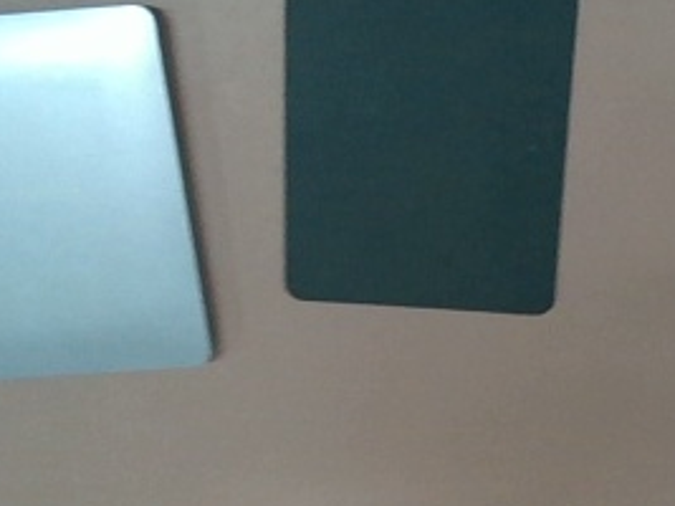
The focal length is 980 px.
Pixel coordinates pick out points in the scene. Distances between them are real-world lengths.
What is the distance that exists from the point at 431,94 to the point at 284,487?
26.9 cm

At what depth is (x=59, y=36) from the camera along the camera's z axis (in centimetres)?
58.9

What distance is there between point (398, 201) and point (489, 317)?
9.0 centimetres

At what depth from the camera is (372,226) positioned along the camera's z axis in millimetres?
594

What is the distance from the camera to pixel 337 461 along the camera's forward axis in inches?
25.04

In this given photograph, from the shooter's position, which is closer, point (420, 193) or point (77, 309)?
point (420, 193)

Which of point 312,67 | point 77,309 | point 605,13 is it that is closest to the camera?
point 605,13

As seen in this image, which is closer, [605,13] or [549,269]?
[605,13]

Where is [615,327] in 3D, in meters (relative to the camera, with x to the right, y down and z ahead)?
(0.170, 0.045, 0.584)

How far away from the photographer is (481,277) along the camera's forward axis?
59.0cm

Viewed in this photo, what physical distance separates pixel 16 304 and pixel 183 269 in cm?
10.5

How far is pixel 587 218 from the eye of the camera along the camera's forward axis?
0.571 m

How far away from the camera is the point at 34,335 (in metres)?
0.638

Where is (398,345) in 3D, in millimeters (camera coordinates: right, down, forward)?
(38, 57, 610)

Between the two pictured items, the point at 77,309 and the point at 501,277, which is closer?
the point at 501,277

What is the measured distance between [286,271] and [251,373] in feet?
0.231

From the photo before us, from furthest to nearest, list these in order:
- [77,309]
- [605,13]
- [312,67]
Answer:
[77,309], [312,67], [605,13]

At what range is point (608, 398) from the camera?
23.45 inches

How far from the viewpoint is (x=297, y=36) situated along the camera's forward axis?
1.887 feet

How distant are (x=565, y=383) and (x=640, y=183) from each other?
0.439 ft

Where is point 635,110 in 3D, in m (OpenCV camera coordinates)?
(0.172, -0.083, 0.552)

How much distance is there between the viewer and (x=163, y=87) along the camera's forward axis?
0.585 meters

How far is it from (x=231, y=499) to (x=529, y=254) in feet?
0.832
